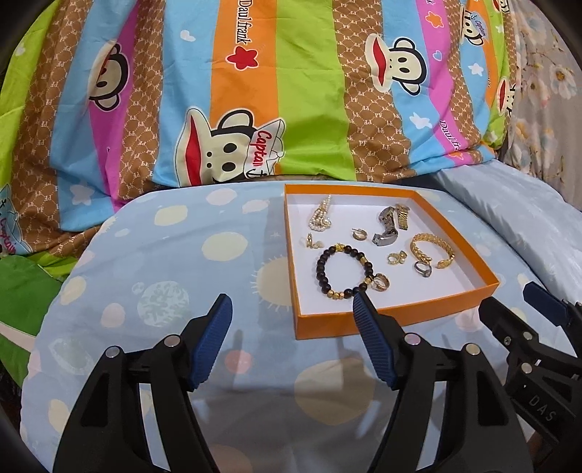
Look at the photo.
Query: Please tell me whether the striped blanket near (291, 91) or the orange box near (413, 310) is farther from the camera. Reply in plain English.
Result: The striped blanket is the farther one.
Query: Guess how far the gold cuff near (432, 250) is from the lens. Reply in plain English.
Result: 237 mm.
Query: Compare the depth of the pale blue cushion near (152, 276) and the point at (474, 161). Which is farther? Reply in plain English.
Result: The point at (474, 161) is further.
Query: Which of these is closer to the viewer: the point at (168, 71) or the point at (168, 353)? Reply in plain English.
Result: The point at (168, 353) is nearer.
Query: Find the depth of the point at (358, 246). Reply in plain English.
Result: 241 mm from the camera.
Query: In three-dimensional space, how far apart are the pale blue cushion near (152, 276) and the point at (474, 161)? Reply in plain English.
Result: Roughly 777 mm in a straight line.
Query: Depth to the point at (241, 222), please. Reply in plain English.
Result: The depth is 270 mm.
